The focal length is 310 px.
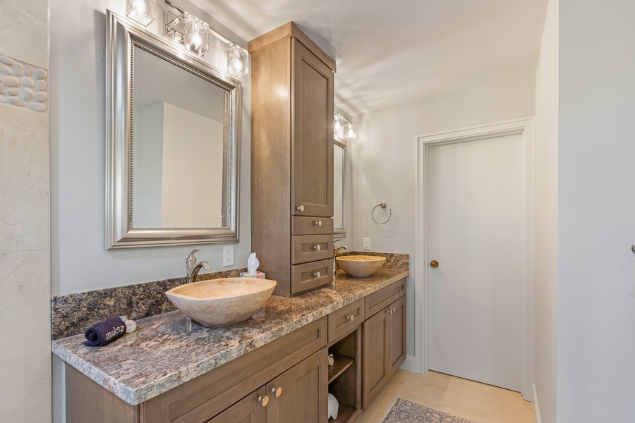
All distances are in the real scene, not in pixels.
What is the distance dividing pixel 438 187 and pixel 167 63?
2.31 metres

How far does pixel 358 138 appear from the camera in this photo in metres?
3.11

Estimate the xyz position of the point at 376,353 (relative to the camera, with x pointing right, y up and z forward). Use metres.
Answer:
(0.42, -1.00, 2.17)

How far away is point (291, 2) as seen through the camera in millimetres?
1596

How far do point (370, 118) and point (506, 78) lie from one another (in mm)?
1156

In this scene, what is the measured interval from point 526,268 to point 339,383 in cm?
164

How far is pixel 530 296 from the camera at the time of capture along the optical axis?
2311mm

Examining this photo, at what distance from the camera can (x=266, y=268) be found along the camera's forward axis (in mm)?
1805

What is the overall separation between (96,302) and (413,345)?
2.46m

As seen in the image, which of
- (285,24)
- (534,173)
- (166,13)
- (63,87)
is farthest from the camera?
(534,173)

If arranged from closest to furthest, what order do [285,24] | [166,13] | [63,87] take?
[63,87], [166,13], [285,24]

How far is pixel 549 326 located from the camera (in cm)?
157

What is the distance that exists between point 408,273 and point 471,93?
1.62 meters

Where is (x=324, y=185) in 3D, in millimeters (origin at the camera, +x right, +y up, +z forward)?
(44, 171, 2045)

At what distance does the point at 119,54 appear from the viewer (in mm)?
1271

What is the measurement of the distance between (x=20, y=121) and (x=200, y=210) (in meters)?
0.77

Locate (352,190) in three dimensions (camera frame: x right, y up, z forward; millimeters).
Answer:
(350, 209, 3092)

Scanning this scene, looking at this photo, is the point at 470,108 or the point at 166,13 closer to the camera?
the point at 166,13

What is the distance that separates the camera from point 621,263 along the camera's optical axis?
4.06 ft

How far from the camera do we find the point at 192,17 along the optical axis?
1474 millimetres

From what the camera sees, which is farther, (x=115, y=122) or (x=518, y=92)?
(x=518, y=92)

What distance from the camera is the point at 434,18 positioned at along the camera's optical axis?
1.72 meters

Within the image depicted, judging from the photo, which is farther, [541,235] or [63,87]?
[541,235]
